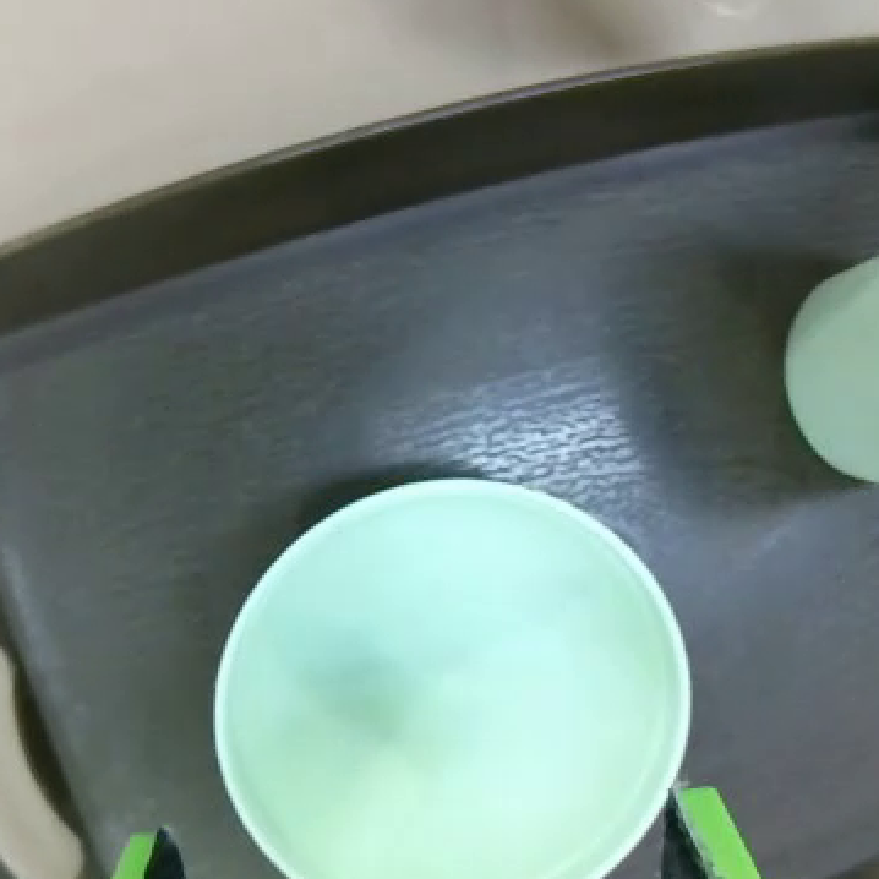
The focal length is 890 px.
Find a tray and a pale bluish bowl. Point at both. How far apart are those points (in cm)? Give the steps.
Tray: at (542, 287), depth ≈ 25.8 cm
Pale bluish bowl: at (454, 708), depth ≈ 24.2 cm
Gap in the image plane ≈ 12.6 cm
Depth gap = 25.8 - 24.2 = 1.6 cm
Distance = √(gap in the image plane² + depth gap²) = √(12.6² + 1.6²) = 12.7 cm
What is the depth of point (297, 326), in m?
0.251
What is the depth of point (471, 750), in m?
0.241
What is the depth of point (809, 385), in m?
0.251
